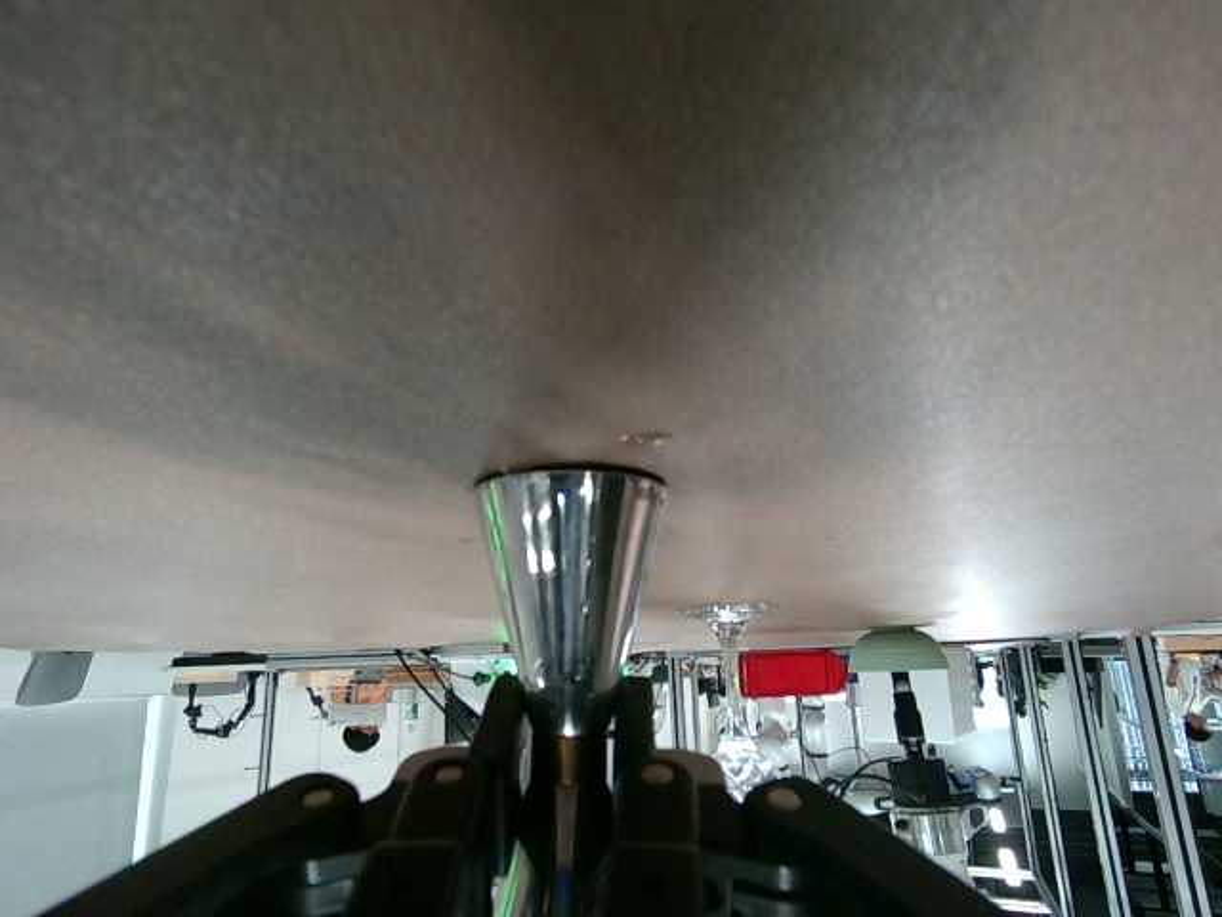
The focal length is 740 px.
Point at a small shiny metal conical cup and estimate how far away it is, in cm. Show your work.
Location: (569, 530)
Opposite edges: (568, 469), (609, 691)
Span in pixels = √((609 − 568)² + (691 − 469)²) = 226 px
Actual span ≈ 4.4 cm
Depth = focal length × actual span ÷ span in pixels = 740 × 4.4 ÷ 226 = 14.4 cm
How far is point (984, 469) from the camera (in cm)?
15.4
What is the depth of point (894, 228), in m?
0.07
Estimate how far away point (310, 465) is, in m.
0.13
